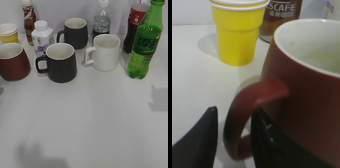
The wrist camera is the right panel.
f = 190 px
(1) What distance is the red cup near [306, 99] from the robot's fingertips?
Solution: ~4.7 centimeters
